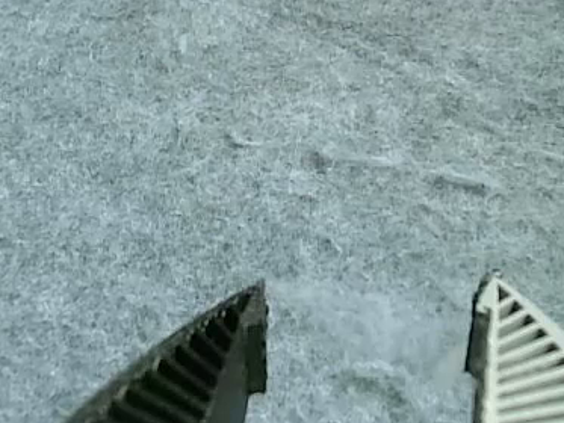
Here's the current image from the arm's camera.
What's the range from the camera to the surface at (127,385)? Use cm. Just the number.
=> 10.1
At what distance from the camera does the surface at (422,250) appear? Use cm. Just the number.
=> 18.3
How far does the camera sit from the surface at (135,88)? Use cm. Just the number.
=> 21.6
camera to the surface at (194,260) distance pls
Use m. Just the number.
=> 0.189
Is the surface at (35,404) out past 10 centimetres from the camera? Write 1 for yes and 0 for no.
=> 1
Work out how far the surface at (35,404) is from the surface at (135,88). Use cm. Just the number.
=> 9.7
